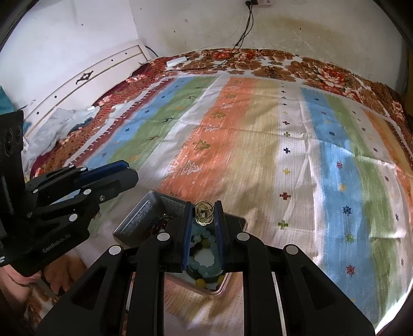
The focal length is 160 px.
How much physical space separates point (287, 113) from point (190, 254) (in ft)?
1.450

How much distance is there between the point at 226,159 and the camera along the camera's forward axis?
326 millimetres

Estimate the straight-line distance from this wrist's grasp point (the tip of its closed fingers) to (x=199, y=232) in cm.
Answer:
10.1

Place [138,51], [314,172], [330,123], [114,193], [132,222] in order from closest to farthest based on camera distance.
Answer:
[114,193]
[132,222]
[314,172]
[330,123]
[138,51]

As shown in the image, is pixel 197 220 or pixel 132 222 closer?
pixel 197 220

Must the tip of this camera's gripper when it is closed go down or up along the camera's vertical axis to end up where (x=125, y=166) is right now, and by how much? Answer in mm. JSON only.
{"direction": "up", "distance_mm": 40}

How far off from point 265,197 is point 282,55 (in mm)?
927

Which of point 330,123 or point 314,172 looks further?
point 330,123

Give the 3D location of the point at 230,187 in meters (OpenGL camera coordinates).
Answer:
(0.043, -0.031, -0.281)

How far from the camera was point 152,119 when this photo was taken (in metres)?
0.475

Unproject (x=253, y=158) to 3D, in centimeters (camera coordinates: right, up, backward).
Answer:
(9.9, 2.3, -31.9)

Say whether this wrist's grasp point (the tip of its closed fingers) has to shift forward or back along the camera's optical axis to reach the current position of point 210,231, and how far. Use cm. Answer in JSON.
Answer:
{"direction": "forward", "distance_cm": 8.5}

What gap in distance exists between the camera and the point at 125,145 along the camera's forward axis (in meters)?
0.406

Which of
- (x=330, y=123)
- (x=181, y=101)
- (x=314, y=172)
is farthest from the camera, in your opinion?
(x=181, y=101)

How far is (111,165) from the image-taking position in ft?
0.447

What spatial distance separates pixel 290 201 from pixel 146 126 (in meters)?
0.439

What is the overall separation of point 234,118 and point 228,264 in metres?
0.405

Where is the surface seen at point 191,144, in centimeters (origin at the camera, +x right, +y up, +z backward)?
(-3.3, 6.0, -37.1)

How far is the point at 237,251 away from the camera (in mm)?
72

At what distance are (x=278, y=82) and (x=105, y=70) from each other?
42.22 inches

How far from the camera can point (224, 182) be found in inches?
11.43

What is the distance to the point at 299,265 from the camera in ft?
0.177

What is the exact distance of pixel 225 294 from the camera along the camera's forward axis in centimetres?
15.3

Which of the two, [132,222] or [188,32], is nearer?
[132,222]

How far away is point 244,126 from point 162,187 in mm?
249

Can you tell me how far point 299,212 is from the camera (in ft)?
0.710

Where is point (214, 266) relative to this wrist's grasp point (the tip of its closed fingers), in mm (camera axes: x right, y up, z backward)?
(10, -88, -49)
